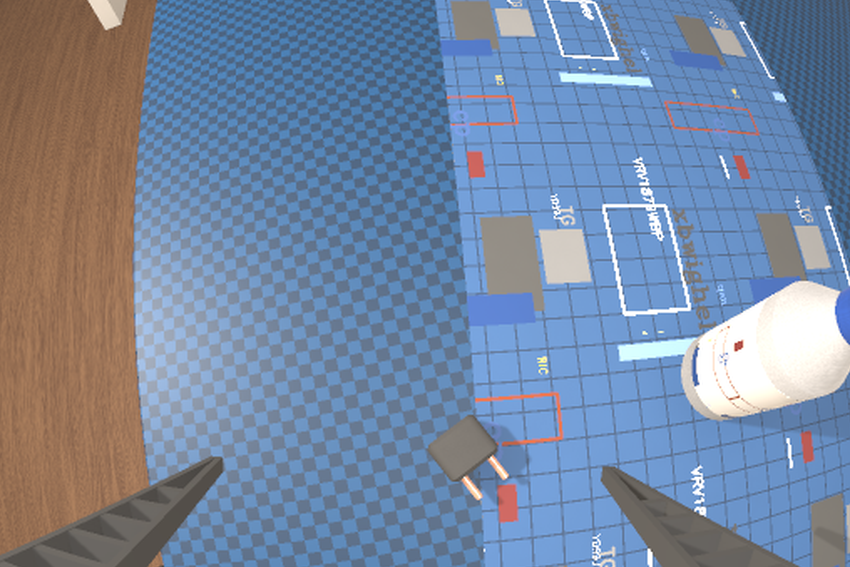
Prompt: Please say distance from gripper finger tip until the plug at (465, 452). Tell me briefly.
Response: I'd put it at 15.3 cm.

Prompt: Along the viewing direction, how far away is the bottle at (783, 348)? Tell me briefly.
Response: Approximately 20.4 cm.

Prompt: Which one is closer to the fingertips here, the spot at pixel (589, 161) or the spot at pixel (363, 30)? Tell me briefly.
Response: closer: the spot at pixel (589, 161)

